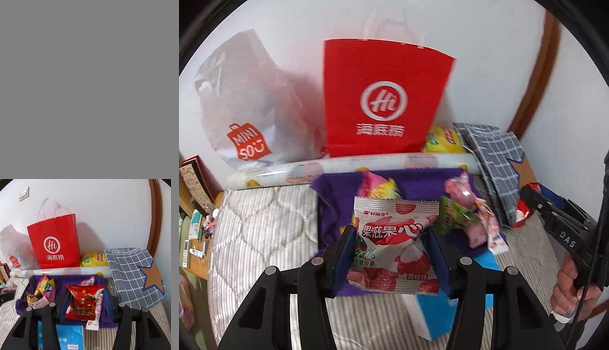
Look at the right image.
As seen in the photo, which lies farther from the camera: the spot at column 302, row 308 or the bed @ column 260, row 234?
bed @ column 260, row 234
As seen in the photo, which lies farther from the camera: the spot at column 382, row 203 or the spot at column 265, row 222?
spot at column 265, row 222
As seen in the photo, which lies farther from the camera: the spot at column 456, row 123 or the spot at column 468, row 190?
spot at column 456, row 123
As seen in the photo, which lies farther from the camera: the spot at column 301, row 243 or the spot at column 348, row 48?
spot at column 301, row 243
